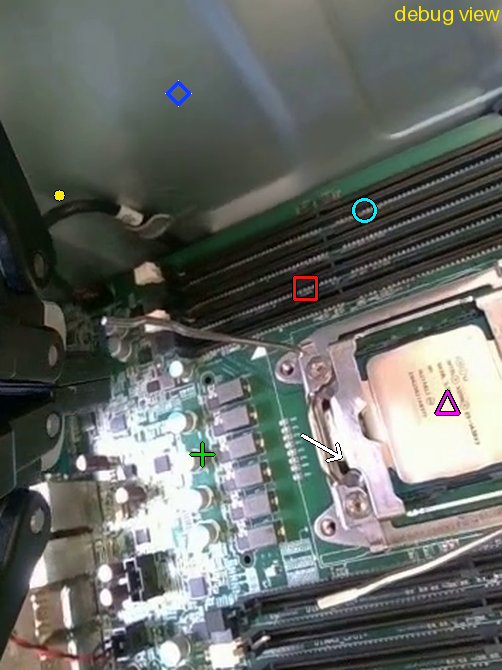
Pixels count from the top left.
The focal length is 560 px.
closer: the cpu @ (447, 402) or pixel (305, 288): the cpu @ (447, 402)
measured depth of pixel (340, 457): 18 cm
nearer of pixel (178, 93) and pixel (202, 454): pixel (178, 93)
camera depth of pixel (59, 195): 19 cm
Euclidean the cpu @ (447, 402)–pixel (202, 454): 9 cm
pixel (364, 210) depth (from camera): 20 cm
